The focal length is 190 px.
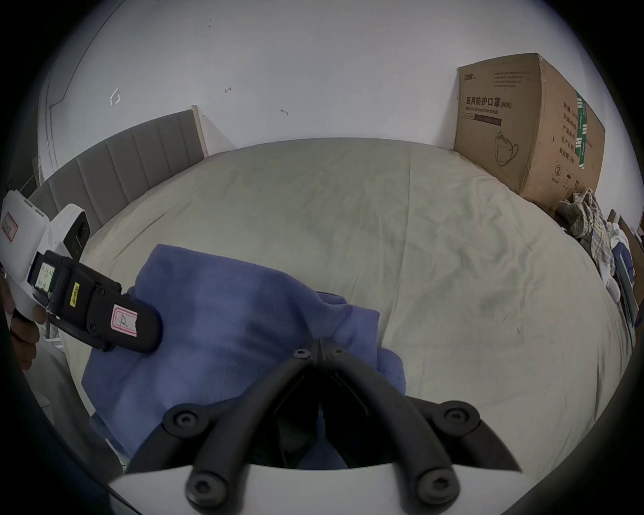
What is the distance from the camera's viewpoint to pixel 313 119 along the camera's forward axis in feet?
2.713

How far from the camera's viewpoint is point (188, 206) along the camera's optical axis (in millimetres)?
344

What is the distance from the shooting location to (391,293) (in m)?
0.157

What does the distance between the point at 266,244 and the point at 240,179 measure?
12.00 inches

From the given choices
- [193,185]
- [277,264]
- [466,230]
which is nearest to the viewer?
[277,264]

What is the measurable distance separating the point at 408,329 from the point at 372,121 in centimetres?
100.6

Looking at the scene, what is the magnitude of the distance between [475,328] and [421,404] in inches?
4.64

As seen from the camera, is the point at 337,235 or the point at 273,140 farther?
the point at 273,140

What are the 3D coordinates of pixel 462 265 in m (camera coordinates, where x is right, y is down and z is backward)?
(0.154, 0.008, -0.173)

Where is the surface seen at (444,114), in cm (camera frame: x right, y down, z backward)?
(62.8, -73.4, -65.8)

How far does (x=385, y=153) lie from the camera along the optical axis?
534 mm

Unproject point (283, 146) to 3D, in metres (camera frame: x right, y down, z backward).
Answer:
(-0.174, -0.507, -0.758)

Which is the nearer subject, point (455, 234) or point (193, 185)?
point (455, 234)

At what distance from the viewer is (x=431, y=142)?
2.572 feet

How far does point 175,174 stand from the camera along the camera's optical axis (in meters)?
0.772

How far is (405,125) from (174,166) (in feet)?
4.069

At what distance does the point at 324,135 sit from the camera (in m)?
0.878

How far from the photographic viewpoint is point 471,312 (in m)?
0.133

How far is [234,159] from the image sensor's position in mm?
669

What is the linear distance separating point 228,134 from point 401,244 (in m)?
1.227

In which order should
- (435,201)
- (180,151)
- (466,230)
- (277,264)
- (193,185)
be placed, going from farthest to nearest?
1. (180,151)
2. (193,185)
3. (435,201)
4. (466,230)
5. (277,264)

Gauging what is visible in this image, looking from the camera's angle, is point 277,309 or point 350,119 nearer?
point 277,309

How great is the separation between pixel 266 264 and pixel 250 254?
0.028 meters
